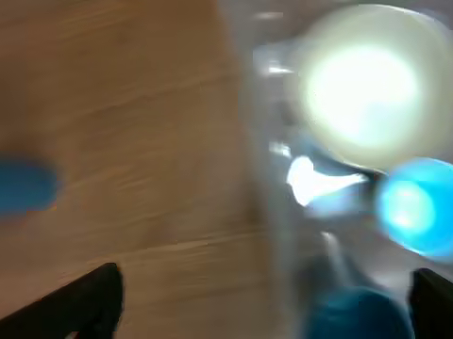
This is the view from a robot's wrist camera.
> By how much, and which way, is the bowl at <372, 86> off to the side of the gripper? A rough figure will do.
right 123 mm
